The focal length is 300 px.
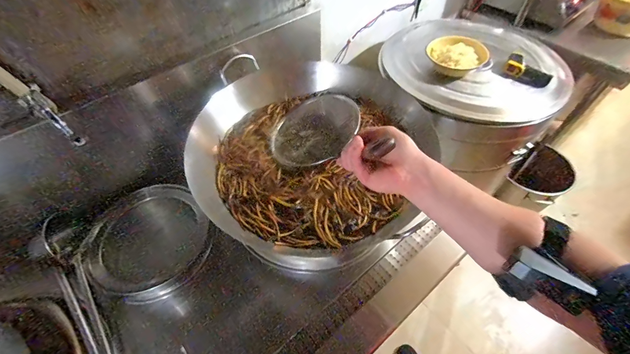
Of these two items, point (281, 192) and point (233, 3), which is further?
point (233, 3)

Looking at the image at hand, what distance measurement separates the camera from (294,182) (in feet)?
2.332

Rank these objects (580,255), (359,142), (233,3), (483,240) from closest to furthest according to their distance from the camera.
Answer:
(483,240)
(359,142)
(233,3)
(580,255)

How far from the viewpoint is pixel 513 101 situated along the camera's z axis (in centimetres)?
97.7

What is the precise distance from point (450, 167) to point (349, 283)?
0.570m

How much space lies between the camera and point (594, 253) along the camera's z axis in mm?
1705

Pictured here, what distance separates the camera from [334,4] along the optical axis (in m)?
1.475

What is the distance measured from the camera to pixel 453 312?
52.18 inches

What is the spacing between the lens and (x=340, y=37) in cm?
159.9

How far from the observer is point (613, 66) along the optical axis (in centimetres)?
119.1

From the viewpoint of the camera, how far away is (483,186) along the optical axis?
3.456 ft

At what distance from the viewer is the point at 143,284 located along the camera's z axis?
73.8 cm

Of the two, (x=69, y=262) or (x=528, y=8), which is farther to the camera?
(x=528, y=8)

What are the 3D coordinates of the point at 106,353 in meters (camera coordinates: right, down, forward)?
(-0.429, 0.365, 0.619)

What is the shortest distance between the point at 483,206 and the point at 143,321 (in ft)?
2.491

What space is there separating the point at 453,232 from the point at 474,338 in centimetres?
120.5

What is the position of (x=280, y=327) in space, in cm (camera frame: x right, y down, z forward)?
(-8.1, 35.9, 71.3)

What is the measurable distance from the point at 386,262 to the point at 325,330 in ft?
0.719

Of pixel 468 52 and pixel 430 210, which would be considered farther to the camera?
pixel 468 52

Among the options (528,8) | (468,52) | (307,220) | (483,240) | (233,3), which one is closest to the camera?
(483,240)

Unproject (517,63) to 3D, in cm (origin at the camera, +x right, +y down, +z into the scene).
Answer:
(63.0, -35.2, 93.3)

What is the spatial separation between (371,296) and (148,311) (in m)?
0.549

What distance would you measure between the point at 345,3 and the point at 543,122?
1.043m
